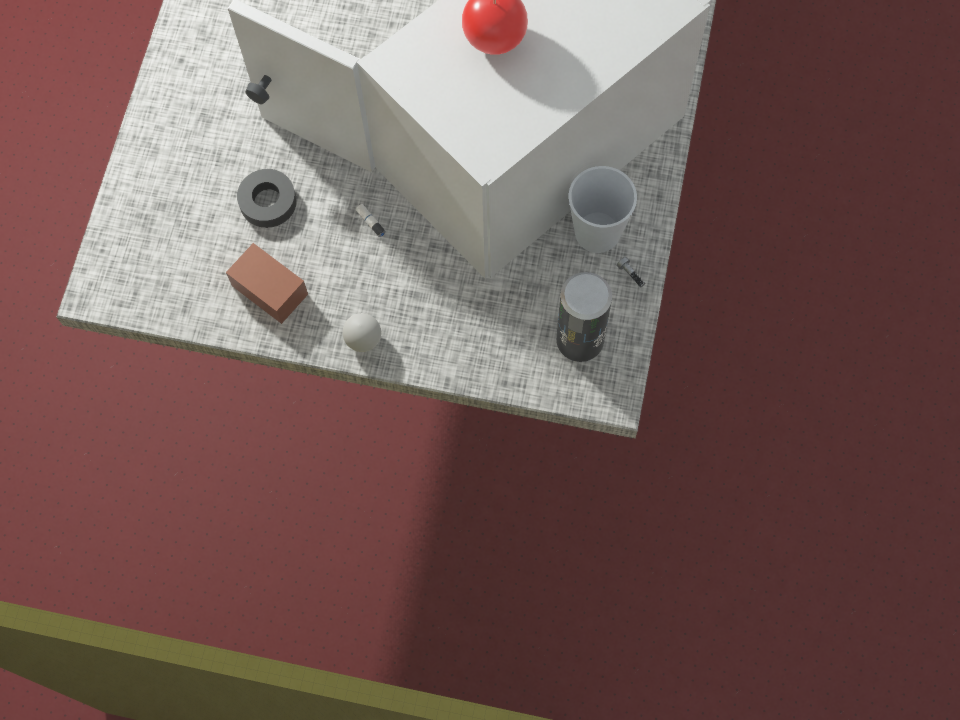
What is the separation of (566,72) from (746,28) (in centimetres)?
116.1

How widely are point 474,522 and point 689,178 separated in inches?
27.31

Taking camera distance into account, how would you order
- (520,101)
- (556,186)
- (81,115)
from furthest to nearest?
1. (81,115)
2. (556,186)
3. (520,101)

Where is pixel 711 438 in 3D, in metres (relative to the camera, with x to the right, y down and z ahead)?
(0.365, 0.124, 2.246)

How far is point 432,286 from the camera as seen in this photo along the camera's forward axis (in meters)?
1.614

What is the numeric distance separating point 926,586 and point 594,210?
0.916m

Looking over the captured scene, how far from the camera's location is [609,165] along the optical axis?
63.87 inches

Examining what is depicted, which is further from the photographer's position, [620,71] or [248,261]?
[248,261]

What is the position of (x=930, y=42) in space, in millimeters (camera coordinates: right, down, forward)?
(786, -554, 2488)

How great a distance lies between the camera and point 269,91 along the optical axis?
161.1 centimetres

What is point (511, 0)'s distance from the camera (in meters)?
1.409

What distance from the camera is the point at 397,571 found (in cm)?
218.0

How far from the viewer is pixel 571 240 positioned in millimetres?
1631

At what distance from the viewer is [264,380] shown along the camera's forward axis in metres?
2.291

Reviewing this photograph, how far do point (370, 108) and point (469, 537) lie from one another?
87.0cm

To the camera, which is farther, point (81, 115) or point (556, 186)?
point (81, 115)

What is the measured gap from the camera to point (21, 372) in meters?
2.302
